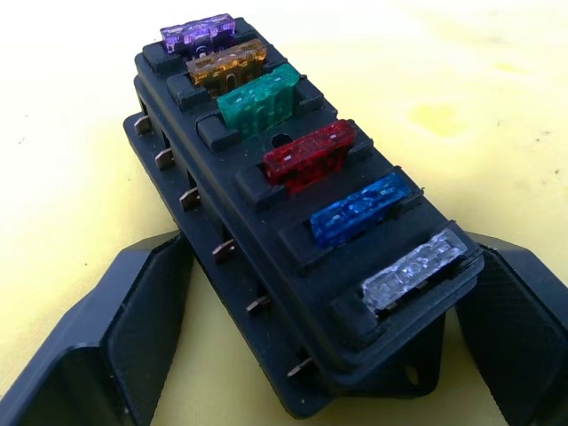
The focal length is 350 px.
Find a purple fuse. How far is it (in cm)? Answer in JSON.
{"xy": [196, 39], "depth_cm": 9.5}
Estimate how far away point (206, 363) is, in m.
0.083
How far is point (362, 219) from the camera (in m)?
0.067
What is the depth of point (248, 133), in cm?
8.4
